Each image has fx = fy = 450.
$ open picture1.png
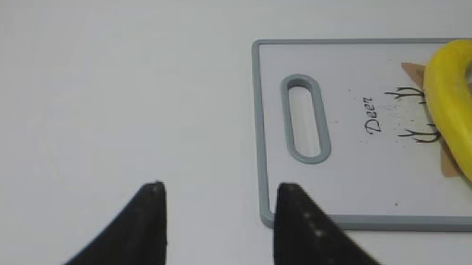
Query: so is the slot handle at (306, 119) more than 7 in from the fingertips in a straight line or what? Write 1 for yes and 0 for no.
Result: 1
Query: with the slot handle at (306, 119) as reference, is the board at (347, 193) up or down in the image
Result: down
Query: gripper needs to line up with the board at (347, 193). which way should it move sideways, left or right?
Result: right
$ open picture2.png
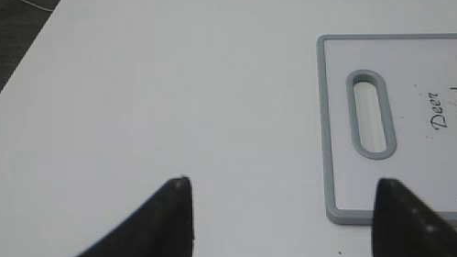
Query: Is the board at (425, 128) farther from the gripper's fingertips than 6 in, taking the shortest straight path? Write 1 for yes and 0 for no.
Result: 1
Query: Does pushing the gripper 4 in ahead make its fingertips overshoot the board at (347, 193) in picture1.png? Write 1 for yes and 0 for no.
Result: 0
